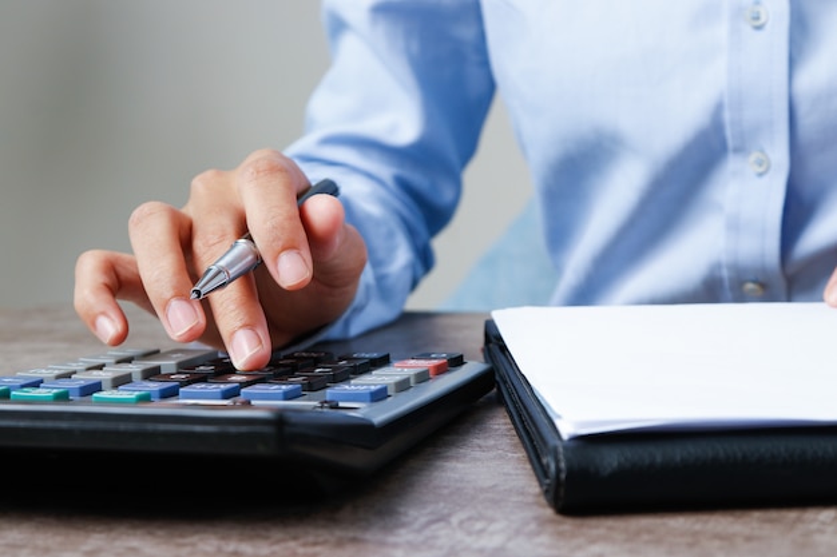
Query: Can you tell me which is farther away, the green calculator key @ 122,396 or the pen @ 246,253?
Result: pen
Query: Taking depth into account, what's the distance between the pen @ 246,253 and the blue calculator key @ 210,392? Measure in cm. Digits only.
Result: 10.7
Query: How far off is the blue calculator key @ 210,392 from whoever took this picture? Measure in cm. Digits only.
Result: 41.9
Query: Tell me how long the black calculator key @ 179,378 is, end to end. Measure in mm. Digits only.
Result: 16
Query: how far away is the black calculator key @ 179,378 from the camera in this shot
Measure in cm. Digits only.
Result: 45.0
